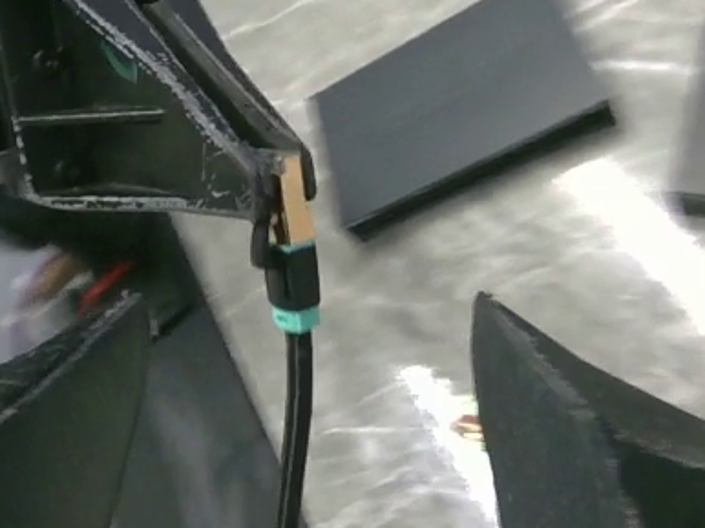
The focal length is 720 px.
* **gap fingertips the plug @ (293, 221):** 0.024m
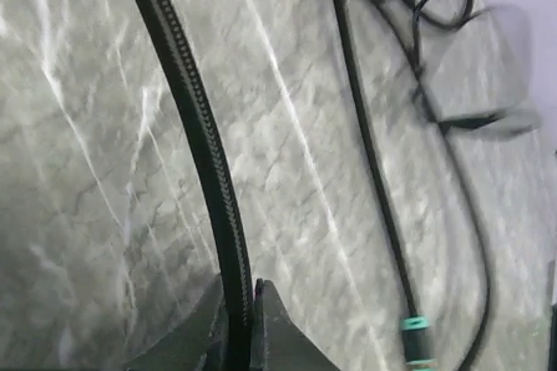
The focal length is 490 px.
* **gap fingertips the teal-banded plug @ (418, 359):** 0.130m
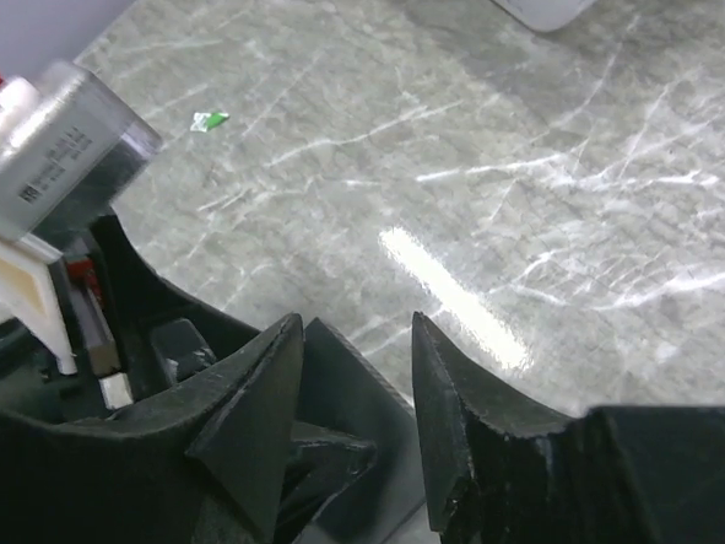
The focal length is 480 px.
* **gap fingertips the plug @ (331, 452):** 0.059m
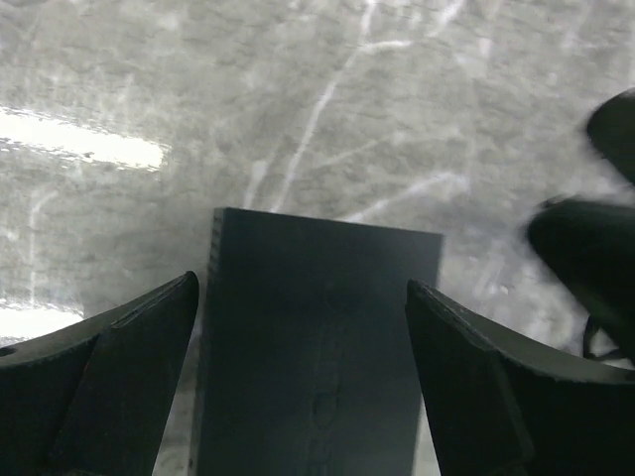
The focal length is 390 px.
* **gap fingertips the box @ (317, 347):** 0.027m
